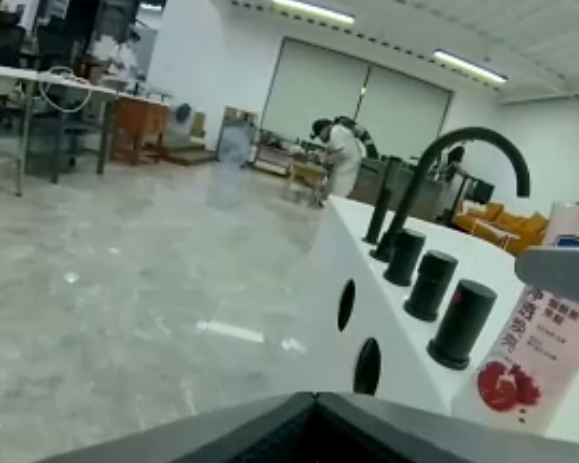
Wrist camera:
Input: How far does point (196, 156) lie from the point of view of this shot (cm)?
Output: 493.8 centimeters.
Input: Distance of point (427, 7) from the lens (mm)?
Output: 3632 millimeters.
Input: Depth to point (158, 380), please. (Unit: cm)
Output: 87.9 centimeters.
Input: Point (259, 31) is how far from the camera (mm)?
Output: 4913 millimeters.
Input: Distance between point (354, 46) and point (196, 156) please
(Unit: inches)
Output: 121.4 inches.
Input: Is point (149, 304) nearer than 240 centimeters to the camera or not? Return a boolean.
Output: True
